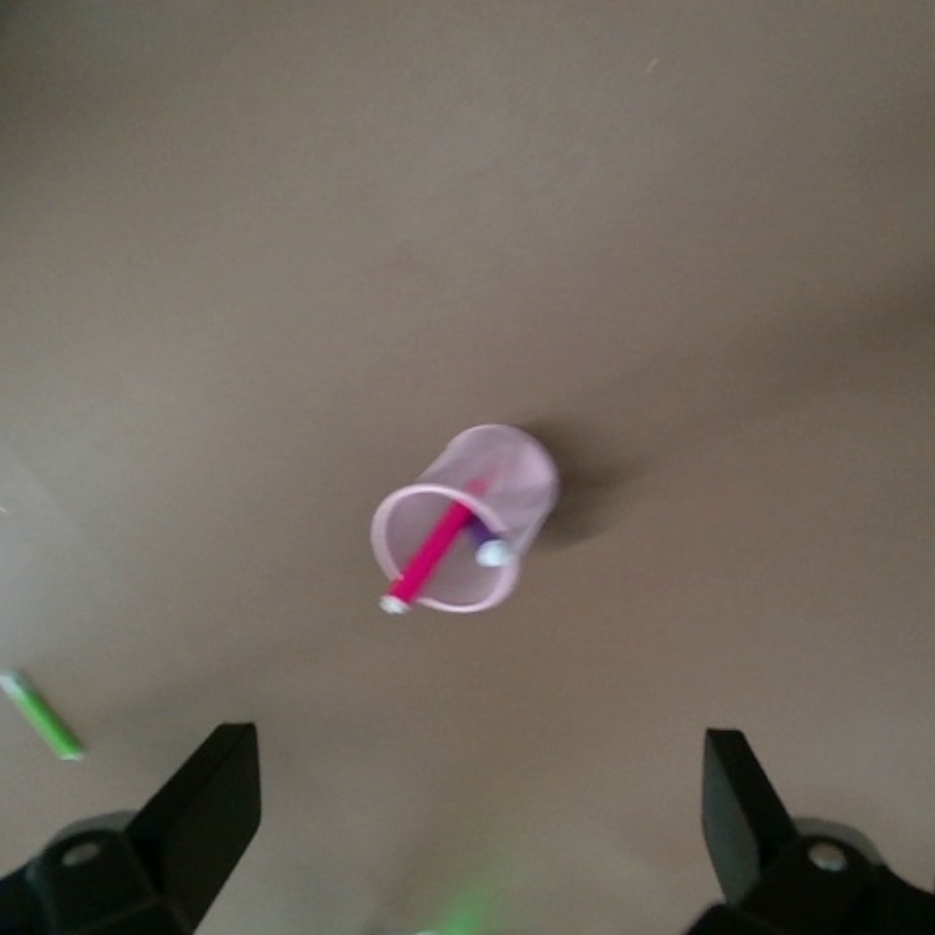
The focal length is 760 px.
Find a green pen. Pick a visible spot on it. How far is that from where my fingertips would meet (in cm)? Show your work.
Where the fingertips would meet: at (489, 745), depth ≈ 16.4 cm
Green pen: at (51, 729), depth ≈ 90.1 cm
Ahead = object depth - fingertip depth = 90.1 - 16.4 = 73.7 cm
Right of the fingertips ≈ -57.7 cm
Down from the fingertips ≈ 25.3 cm
Total distance = √(ahead² + right² + down²) = √(73.7² + (-57.7)² + 25.3²) = 97.0 cm
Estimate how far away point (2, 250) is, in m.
0.58
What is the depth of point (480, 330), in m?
0.49
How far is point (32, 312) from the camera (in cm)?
60.4
